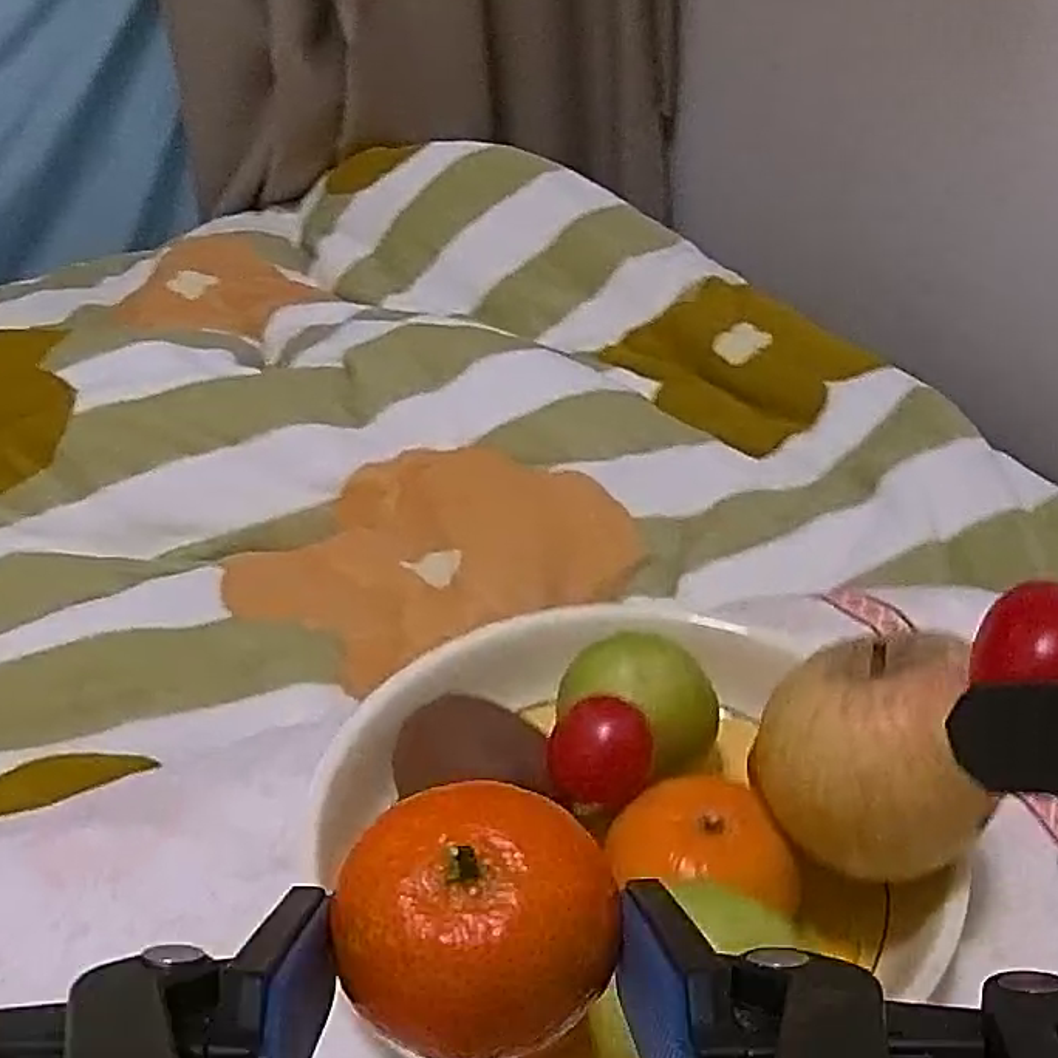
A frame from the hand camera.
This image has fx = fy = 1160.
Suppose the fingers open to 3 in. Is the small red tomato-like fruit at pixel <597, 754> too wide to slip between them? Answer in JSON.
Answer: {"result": false}
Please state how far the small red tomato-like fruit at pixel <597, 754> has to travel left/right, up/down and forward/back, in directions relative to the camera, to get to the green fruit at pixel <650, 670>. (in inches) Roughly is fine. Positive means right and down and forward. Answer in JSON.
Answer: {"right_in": 1, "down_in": -1, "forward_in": 1}
